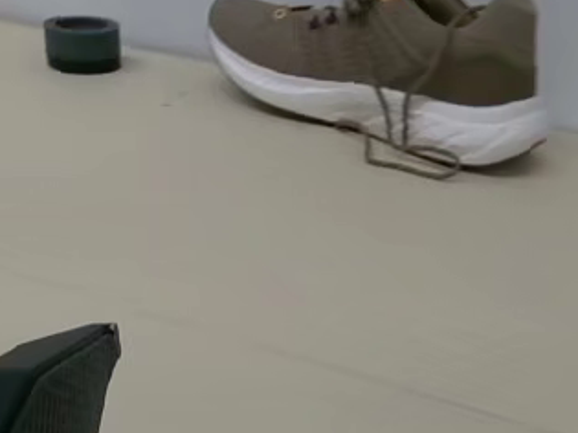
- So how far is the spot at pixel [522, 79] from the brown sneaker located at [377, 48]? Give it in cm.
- 9.8 cm
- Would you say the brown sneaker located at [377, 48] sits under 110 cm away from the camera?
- yes
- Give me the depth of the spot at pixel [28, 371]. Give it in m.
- 0.076 m
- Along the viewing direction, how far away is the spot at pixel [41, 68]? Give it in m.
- 0.610 m
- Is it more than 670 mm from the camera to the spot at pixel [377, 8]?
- no
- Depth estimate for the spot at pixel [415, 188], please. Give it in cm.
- 45.3 cm
